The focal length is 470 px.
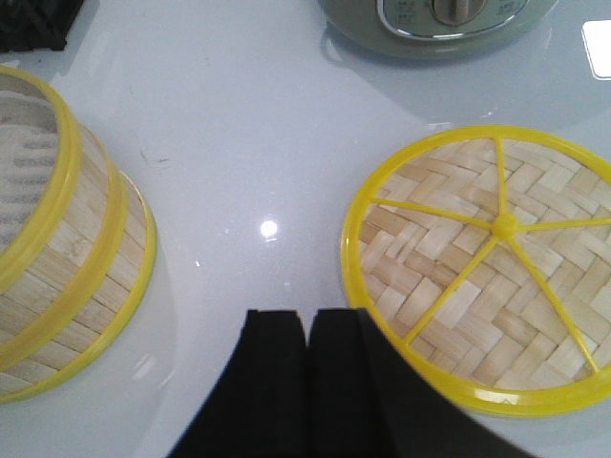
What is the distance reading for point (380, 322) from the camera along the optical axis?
12.57 inches

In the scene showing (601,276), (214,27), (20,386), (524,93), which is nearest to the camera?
(601,276)

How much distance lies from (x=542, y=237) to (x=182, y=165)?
1.002ft

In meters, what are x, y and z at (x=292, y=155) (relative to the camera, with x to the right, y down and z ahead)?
(-0.009, -0.057, 0.428)

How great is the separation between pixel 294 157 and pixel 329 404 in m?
0.353

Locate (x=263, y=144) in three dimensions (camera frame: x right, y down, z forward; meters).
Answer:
(-0.037, -0.069, 0.440)

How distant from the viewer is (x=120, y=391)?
34.3 centimetres

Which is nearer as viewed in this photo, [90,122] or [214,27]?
[90,122]

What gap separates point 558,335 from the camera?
0.290 metres

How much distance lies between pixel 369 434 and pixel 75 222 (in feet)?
0.882

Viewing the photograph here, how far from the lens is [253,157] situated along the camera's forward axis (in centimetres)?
43.3

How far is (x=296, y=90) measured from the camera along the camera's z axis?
46.8cm

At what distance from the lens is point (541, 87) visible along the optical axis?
1.398ft

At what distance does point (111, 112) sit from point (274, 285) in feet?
0.884

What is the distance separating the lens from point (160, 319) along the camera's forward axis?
14.41 inches

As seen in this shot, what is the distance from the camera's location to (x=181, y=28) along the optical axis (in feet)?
1.778

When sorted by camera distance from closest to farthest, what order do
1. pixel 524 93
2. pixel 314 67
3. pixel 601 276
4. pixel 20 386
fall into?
pixel 601 276 < pixel 20 386 < pixel 524 93 < pixel 314 67

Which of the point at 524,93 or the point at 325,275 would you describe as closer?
the point at 325,275

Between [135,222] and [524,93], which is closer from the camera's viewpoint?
[135,222]

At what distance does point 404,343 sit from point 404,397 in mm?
236

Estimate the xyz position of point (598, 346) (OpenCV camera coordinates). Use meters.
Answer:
(0.179, 0.078, 0.288)

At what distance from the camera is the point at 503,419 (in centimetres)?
29.8

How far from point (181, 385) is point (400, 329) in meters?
0.160
